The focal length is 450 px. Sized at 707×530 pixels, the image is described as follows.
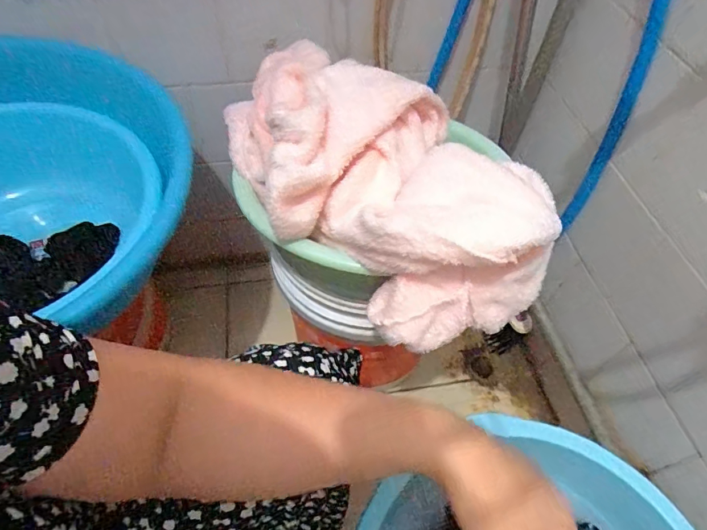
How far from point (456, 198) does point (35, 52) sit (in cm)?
54.0

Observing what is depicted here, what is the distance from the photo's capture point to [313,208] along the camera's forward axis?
0.452 m

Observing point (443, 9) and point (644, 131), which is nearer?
point (644, 131)

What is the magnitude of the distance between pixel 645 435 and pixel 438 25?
661mm

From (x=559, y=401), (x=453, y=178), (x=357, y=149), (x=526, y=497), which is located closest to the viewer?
(x=526, y=497)

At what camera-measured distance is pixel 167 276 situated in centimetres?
97.4

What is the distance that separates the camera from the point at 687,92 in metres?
0.491

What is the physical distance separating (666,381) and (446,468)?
45.7 cm

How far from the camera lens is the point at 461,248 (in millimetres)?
353

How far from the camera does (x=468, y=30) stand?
668 mm

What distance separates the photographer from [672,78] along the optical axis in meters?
0.509

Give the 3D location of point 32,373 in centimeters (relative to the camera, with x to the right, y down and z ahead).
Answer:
(-16.7, 5.6, 23.2)

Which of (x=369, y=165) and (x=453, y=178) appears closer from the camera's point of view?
(x=453, y=178)

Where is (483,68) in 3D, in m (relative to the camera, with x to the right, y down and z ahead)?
(0.209, -0.318, 0.721)

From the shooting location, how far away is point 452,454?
27.4 cm

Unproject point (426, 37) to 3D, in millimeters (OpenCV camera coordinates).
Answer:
(114, -355, 695)

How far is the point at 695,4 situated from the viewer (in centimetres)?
46.5

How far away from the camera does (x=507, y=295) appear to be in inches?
17.36

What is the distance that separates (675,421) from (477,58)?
0.576m

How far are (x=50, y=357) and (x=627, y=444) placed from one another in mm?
707

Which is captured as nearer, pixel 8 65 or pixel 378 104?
pixel 378 104

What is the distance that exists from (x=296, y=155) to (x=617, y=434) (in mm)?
599

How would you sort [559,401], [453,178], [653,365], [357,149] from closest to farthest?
[453,178]
[357,149]
[653,365]
[559,401]
